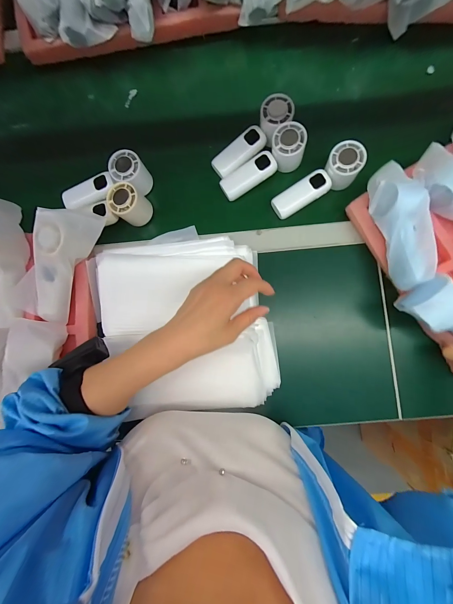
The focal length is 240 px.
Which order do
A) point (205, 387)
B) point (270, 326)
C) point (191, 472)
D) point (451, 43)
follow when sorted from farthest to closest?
point (451, 43) → point (270, 326) → point (205, 387) → point (191, 472)

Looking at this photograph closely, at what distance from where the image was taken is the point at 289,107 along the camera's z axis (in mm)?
387

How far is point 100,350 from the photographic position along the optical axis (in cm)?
31.8

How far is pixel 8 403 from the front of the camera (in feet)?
0.818

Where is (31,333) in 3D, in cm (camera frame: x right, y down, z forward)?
(-28.3, 4.6, 34.7)

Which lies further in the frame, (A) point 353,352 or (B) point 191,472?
(A) point 353,352

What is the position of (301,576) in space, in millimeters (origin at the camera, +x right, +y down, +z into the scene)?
(50, 185, 161)

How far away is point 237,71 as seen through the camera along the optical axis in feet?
1.799

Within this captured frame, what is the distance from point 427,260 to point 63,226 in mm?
516

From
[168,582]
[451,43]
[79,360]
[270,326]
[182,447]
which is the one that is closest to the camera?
[168,582]

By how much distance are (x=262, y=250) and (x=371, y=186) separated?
0.612 ft

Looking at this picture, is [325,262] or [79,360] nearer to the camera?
[79,360]

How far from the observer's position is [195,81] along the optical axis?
1.840 ft

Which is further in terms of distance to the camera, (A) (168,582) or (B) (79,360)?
(B) (79,360)

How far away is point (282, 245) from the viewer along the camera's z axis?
1.383 ft

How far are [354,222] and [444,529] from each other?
399 mm

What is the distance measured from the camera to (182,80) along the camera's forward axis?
0.555 m

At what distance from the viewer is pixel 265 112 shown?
391mm

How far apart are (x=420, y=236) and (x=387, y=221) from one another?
0.048 metres

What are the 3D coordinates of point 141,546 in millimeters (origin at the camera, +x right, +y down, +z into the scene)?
(-61, 175, 170)

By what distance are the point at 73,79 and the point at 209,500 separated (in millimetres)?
798

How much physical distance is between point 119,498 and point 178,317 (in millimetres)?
165

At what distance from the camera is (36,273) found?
1.199 feet
